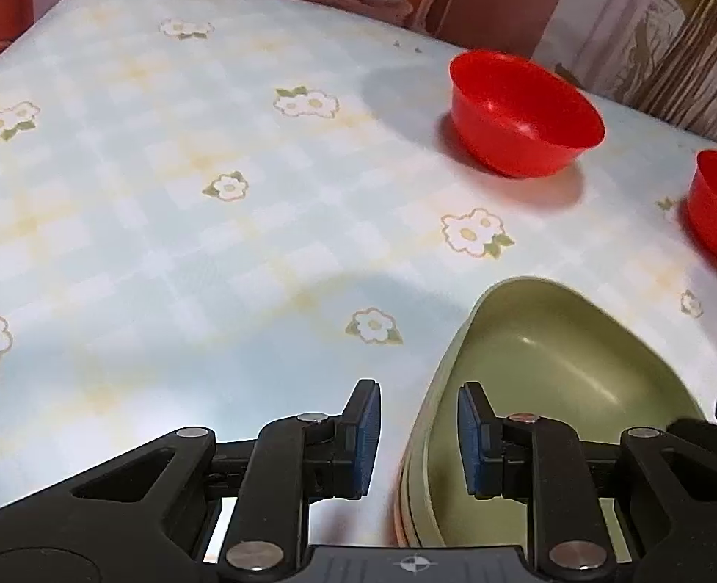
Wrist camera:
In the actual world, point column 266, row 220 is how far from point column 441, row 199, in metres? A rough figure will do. 0.11
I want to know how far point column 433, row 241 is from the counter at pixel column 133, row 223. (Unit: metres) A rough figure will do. 0.16
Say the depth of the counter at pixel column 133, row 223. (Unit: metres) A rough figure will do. 0.27
